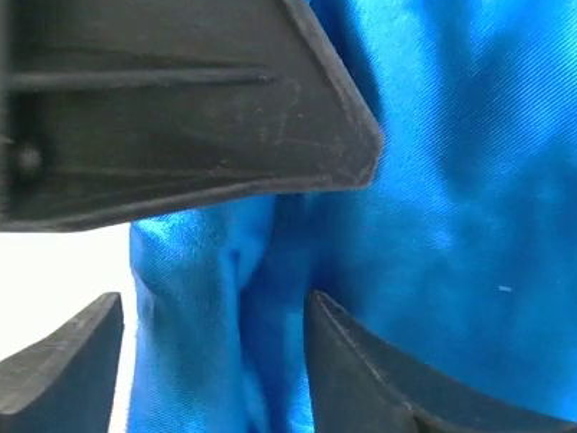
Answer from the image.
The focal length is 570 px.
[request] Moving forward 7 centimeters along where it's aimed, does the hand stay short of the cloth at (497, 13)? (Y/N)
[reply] N
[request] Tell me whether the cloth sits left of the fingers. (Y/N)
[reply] N
